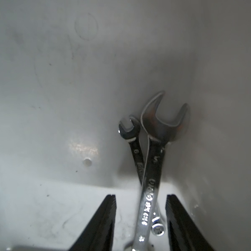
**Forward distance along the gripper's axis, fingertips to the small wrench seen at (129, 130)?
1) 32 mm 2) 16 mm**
2

